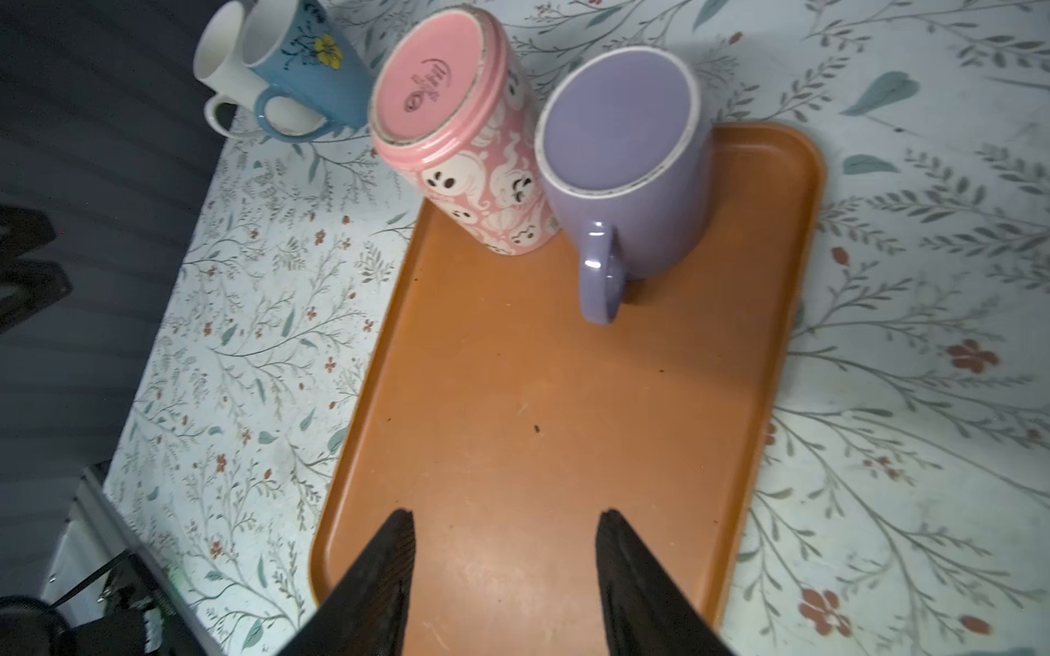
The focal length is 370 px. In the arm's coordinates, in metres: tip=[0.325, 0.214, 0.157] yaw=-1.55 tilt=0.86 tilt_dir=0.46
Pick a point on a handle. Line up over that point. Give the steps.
Handle: at (603, 274)
Where the gripper would land: (610, 476)
Gap right in the image ≈ 0.017 m
Gap up in the image ≈ 0.092 m
Image right, in the arm's axes = (cos(yaw), sin(yaw)) = (cos(-1.55), sin(-1.55)) = (0.021, -1.000)
Image up, in the arm's axes = (-sin(yaw), cos(yaw)) = (1.000, 0.021)
Move = gap right * image right + gap up * image up = 0.017 * (0.021, -1.000) + 0.092 * (1.000, 0.021) = (0.092, -0.015) m
Goal = tip + move = (0.325, 0.214) + (0.092, -0.015) = (0.417, 0.199) m
Distance to move = sqrt(0.092^2 + (-0.015)^2) = 0.093 m
Lined up before moving (within 0.02 m)? 0.093 >= 0.02, so no
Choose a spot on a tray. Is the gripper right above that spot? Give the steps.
Tray: at (530, 417)
Where the gripper would land: (610, 476)
Gap right in the image ≈ -0.049 m
Gap up in the image ≈ 0.033 m
Image right, in the arm's axes = (cos(yaw), sin(yaw)) = (cos(-1.55), sin(-1.55)) = (0.021, -1.000)
Image up, in the arm's axes = (-sin(yaw), cos(yaw)) = (1.000, 0.021)
Move = gap right * image right + gap up * image up = -0.049 * (0.021, -1.000) + 0.033 * (1.000, 0.021) = (0.032, 0.050) m
Goal = tip + move = (0.325, 0.214) + (0.032, 0.050) = (0.357, 0.264) m
Distance to move = sqrt(0.032^2 + 0.050^2) = 0.059 m
Lined up (within 0.02 m)? 0.059 >= 0.02, so no
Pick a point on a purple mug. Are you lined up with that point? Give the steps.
Purple mug: at (625, 126)
Where the gripper would land: (610, 476)
Gap right in the image ≈ 0.037 m
Gap up in the image ≈ 0.146 m
Image right, in the arm's axes = (cos(yaw), sin(yaw)) = (cos(-1.55), sin(-1.55)) = (0.021, -1.000)
Image up, in the arm's axes = (-sin(yaw), cos(yaw)) = (1.000, 0.021)
Move = gap right * image right + gap up * image up = 0.037 * (0.021, -1.000) + 0.146 * (1.000, 0.021) = (0.147, -0.034) m
Goal = tip + move = (0.325, 0.214) + (0.147, -0.034) = (0.472, 0.180) m
Distance to move = sqrt(0.147^2 + (-0.034)^2) = 0.151 m
Lined up (within 0.02 m)? 0.151 >= 0.02, so no
